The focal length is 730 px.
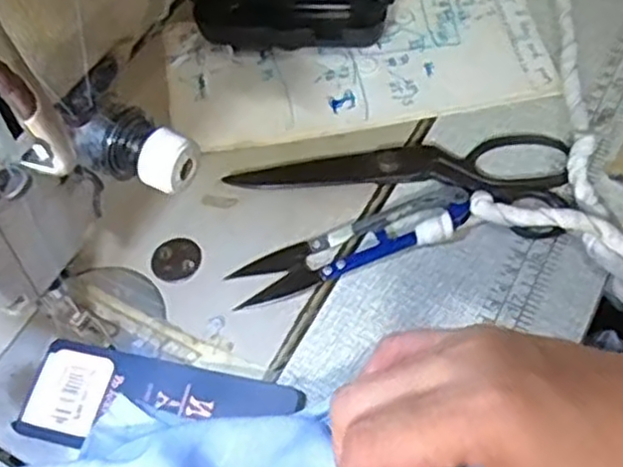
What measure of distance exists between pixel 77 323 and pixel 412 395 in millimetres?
191

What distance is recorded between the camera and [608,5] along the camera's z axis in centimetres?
43.1

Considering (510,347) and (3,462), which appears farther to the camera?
(3,462)

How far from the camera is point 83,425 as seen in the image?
0.317 metres

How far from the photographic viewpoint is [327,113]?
40.1 centimetres

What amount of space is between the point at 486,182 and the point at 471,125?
0.129 feet

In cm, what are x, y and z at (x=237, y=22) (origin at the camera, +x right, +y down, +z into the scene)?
(-4.2, -12.2, 42.6)

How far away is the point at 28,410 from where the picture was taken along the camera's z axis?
325mm

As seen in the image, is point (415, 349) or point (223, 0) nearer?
point (415, 349)

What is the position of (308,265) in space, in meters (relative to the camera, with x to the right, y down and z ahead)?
(-0.001, 0.016, 0.352)

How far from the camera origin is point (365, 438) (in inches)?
8.17

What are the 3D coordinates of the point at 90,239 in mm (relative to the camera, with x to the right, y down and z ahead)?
(-112, 3, 374)

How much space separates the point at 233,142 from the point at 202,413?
14.9 cm

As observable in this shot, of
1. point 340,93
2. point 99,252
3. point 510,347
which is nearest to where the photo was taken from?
point 510,347

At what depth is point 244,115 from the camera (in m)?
0.403

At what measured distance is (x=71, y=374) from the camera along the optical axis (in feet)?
1.085

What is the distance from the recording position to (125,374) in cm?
32.7

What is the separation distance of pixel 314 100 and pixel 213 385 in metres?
0.171

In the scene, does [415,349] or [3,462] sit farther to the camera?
[3,462]

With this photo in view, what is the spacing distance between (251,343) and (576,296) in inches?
5.97

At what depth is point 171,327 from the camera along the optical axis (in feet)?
1.119

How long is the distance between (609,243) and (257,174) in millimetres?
177

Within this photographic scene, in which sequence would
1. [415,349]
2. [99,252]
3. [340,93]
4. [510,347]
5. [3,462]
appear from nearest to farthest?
1. [510,347]
2. [415,349]
3. [3,462]
4. [99,252]
5. [340,93]
